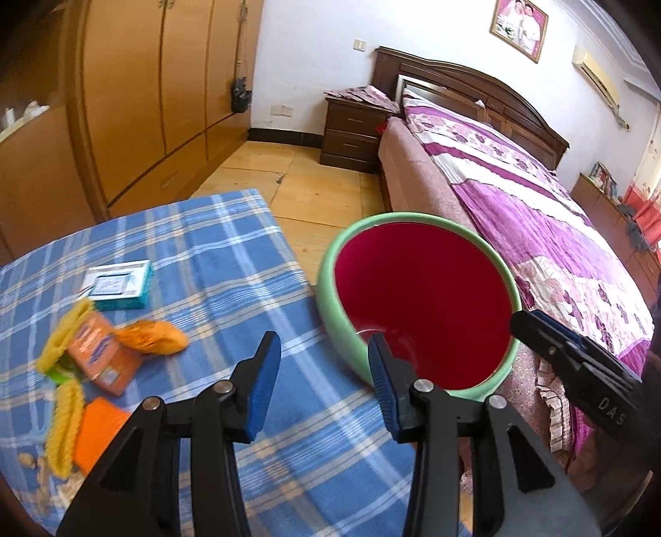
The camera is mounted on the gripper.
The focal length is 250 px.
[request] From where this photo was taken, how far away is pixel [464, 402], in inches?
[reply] In camera coordinates, pixel [464, 402] has a depth of 2.7 inches.
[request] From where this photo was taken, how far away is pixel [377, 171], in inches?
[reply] In camera coordinates, pixel [377, 171] has a depth of 68.2 inches.
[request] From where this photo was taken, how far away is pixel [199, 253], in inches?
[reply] In camera coordinates, pixel [199, 253] has a depth of 10.3 inches.
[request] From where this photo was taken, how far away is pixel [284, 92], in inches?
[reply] In camera coordinates, pixel [284, 92] has a depth of 63.6 inches.
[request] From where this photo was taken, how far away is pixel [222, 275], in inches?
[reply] In camera coordinates, pixel [222, 275] has a depth of 9.7 inches.
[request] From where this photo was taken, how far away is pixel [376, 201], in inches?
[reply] In camera coordinates, pixel [376, 201] has a depth of 59.3 inches.
